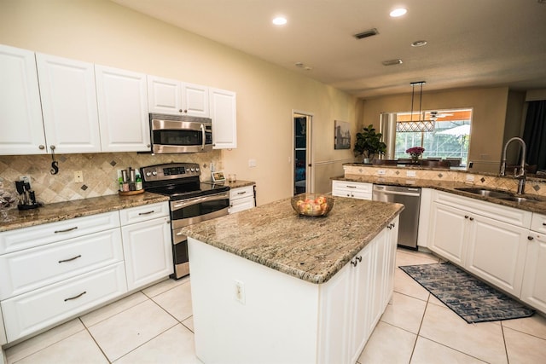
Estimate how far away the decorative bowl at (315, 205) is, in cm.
189.7
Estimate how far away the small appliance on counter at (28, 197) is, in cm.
214.5
